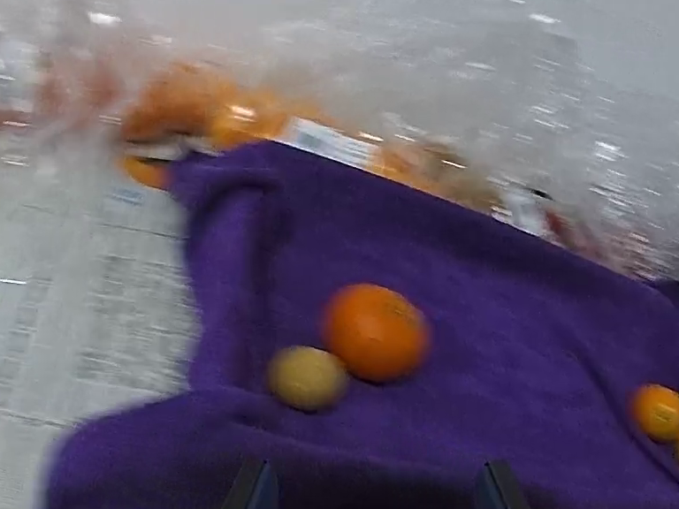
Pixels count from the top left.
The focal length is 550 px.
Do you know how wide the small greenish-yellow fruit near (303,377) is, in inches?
1.1 in
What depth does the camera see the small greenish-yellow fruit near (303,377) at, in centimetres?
19.1 cm
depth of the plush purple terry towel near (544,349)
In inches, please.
12.4 in
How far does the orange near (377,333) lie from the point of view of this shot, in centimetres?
21.2 cm
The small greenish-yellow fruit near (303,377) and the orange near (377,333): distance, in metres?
0.037 m
